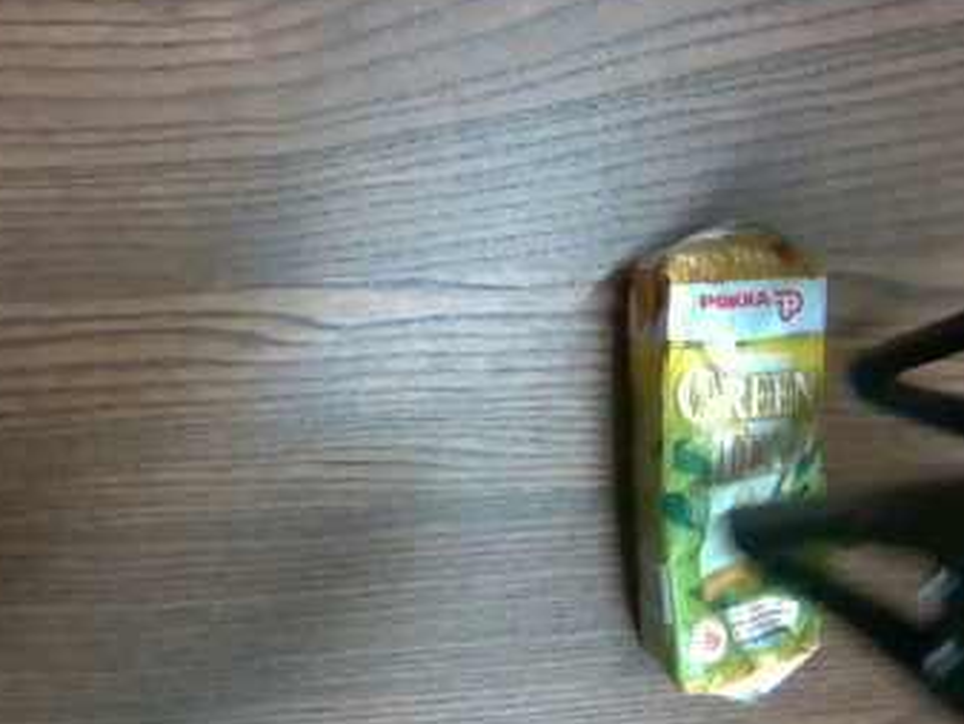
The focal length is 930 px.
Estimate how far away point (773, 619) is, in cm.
27.7
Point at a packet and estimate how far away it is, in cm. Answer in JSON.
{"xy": [730, 293], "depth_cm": 26.1}
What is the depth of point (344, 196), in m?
0.289
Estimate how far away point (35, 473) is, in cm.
28.8
